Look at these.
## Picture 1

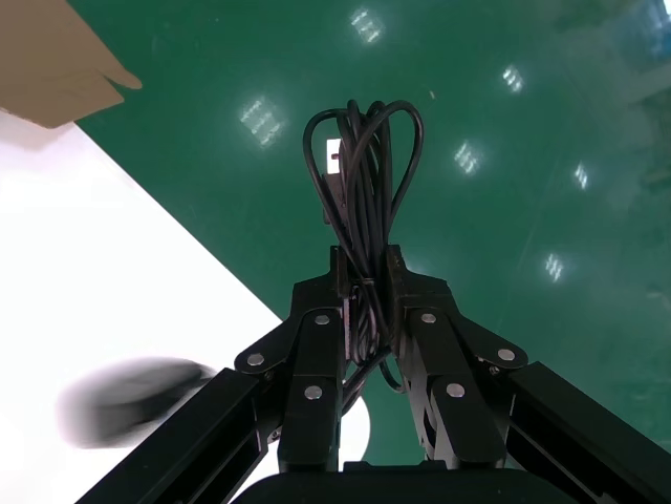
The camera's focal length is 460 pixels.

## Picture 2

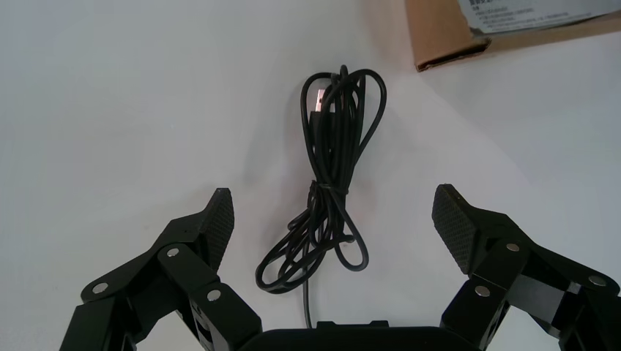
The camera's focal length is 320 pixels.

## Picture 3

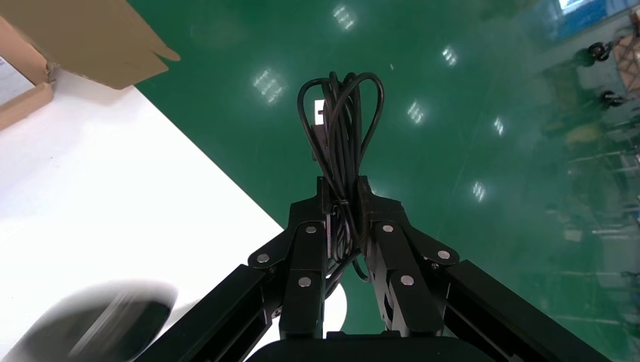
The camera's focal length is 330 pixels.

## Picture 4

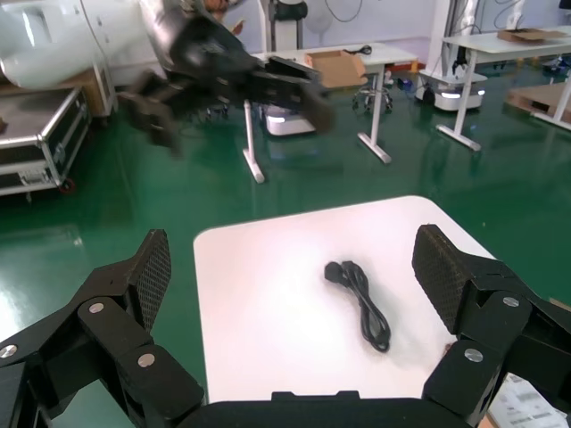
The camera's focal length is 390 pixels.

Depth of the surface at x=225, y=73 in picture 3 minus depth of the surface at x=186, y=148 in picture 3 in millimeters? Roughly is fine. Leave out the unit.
93

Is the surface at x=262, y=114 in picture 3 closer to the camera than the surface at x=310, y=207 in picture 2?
Nope.

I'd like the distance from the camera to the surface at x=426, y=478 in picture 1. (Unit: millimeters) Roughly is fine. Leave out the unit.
66

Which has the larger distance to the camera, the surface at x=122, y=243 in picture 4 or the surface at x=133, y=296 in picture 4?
surface at x=122, y=243 in picture 4

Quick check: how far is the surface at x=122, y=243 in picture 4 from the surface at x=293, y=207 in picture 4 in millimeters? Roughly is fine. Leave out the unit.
891

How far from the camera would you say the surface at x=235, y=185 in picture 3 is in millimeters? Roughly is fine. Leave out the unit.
479

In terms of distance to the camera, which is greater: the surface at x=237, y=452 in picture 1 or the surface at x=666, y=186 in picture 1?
surface at x=666, y=186 in picture 1

